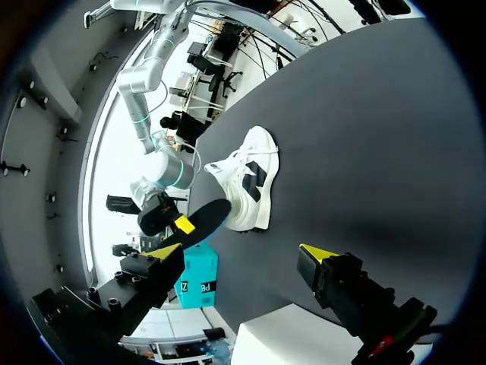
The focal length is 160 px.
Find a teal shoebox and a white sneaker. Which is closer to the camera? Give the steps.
Teal shoebox: pixel (194, 287), depth ≈ 55.9 cm
White sneaker: pixel (245, 175), depth ≈ 38.3 cm
Depths: 38.3 < 55.9
Closer: white sneaker
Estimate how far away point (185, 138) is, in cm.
243.4
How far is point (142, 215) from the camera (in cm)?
33.1
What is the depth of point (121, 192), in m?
2.632
